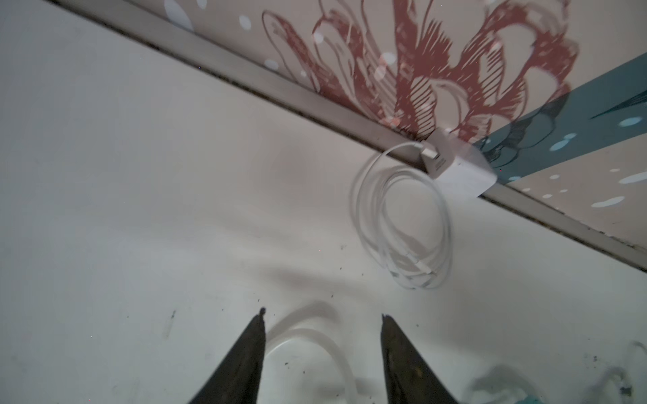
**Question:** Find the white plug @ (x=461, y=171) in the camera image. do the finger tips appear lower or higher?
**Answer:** lower

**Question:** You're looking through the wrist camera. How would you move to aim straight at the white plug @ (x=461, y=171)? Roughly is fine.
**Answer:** right 12 cm and up 2 cm

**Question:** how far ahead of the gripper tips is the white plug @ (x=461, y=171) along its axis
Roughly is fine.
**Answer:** 12 cm

